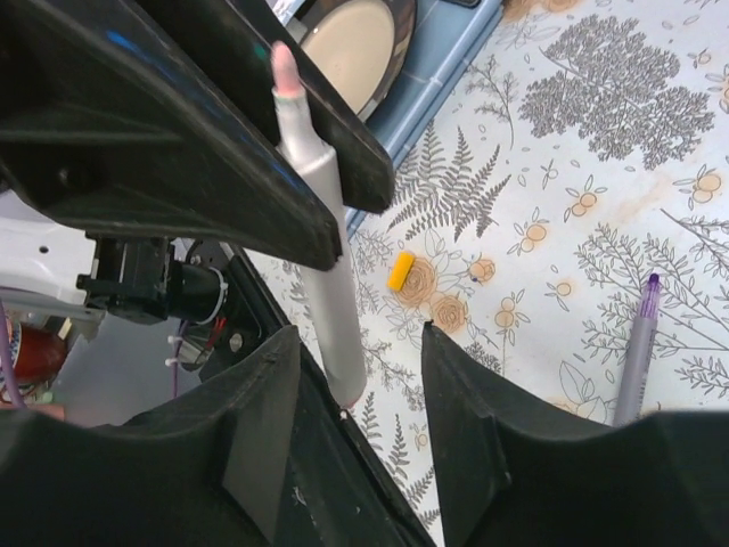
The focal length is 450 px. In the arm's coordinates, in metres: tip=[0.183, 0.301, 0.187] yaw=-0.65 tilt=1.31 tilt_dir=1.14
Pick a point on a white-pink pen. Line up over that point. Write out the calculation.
White-pink pen: at (330, 290)
Spot straight below the gripper: (540, 385)
Gap right in the picture ~ 0.022 m, ignoring height (the point only appears left of the landing spot because of the viewpoint)
Gap up in the picture ~ 0.001 m
Picture right, in the arm's axes = (cos(yaw), sin(yaw)) = (cos(-0.65), sin(-0.65)) = (0.796, -0.605)
Picture up, in the arm's axes = (-sin(yaw), cos(yaw)) = (0.605, 0.796)
Move = gap right * picture right + gap up * picture up = 0.022 * (0.796, -0.605) + 0.001 * (0.605, 0.796) = (0.018, -0.013) m
Target = tip + move = (0.183, 0.301) + (0.018, -0.013) = (0.201, 0.288) m
Distance to move = sqrt(0.018**2 + (-0.013)**2) = 0.022 m
Lined up to begin with (within 0.02 m)? 0.022 >= 0.02, so no
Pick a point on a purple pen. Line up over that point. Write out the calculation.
Purple pen: at (639, 353)
Spot straight below the gripper: (540, 385)
Gap right in the picture ~ 0.057 m
Gap up in the picture ~ 0.011 m
Picture right, in the arm's axes = (cos(yaw), sin(yaw)) = (cos(-0.65), sin(-0.65)) = (0.796, -0.605)
Picture up, in the arm's axes = (-sin(yaw), cos(yaw)) = (0.605, 0.796)
Move = gap right * picture right + gap up * picture up = 0.057 * (0.796, -0.605) + 0.011 * (0.605, 0.796) = (0.052, -0.026) m
Target = tip + move = (0.183, 0.301) + (0.052, -0.026) = (0.235, 0.275) m
Distance to move = sqrt(0.052**2 + (-0.026)**2) = 0.058 m
Lined up to begin with (within 0.02 m)? 0.058 >= 0.02, so no
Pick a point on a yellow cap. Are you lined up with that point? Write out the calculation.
Yellow cap: at (401, 268)
Spot straight below the gripper: (540, 385)
Gap right in the picture ~ -0.092 m
Gap up in the picture ~ 0.096 m
Picture right, in the arm's axes = (cos(yaw), sin(yaw)) = (cos(-0.65), sin(-0.65)) = (0.796, -0.605)
Picture up, in the arm's axes = (-sin(yaw), cos(yaw)) = (0.605, 0.796)
Move = gap right * picture right + gap up * picture up = -0.092 * (0.796, -0.605) + 0.096 * (0.605, 0.796) = (-0.015, 0.132) m
Target = tip + move = (0.183, 0.301) + (-0.015, 0.132) = (0.168, 0.433) m
Distance to move = sqrt((-0.015)**2 + 0.132**2) = 0.133 m
Lined up (within 0.02 m)? 0.133 >= 0.02, so no
